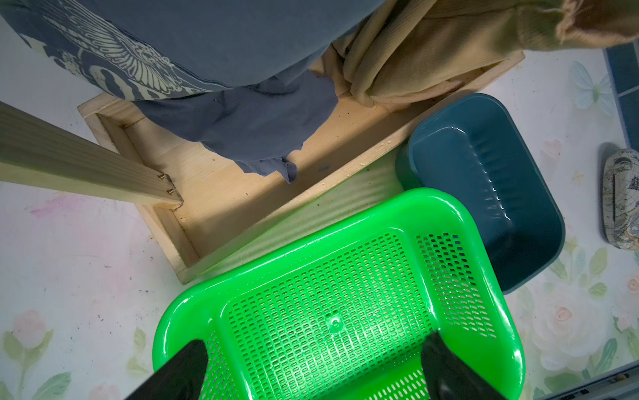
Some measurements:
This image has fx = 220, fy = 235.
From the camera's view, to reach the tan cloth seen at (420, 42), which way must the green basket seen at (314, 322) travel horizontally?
right
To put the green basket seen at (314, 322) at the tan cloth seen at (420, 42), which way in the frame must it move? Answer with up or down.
up
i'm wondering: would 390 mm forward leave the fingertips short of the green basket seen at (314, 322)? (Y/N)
N
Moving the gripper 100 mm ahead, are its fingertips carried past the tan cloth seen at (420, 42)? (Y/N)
N
